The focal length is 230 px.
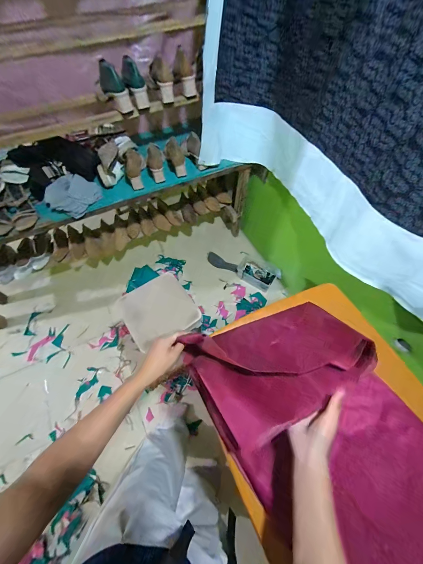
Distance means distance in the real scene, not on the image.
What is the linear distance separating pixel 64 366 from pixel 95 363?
0.165 meters

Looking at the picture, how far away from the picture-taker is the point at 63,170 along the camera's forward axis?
1.006 metres

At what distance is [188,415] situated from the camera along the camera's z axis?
1.144m

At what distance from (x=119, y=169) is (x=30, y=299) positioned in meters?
1.083

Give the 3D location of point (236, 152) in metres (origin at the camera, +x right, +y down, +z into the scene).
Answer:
(0.122, -0.633, 1.132)

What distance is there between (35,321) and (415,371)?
195.5 centimetres

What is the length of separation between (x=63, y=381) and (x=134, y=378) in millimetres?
1176

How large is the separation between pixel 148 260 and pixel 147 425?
41.12 inches

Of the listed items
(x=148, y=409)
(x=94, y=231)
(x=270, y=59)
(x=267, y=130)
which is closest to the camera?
(x=270, y=59)

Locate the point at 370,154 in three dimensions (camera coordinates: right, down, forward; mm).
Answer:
(446, -357, 646)

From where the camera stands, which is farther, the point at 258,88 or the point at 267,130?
the point at 267,130

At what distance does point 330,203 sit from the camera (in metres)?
0.826

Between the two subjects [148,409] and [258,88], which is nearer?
[258,88]

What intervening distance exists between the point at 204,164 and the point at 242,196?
1.192ft

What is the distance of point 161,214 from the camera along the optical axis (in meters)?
1.529

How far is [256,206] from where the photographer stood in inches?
54.55

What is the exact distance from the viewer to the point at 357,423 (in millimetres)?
497

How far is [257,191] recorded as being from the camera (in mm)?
1312

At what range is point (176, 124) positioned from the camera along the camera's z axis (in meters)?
1.290

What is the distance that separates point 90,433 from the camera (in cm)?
35.3

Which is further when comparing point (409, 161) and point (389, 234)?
point (389, 234)

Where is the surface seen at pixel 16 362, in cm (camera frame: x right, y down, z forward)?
(-111.2, 45.8, 131.6)

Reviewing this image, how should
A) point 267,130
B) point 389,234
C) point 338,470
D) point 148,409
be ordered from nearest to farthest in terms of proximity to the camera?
point 338,470 → point 389,234 → point 267,130 → point 148,409
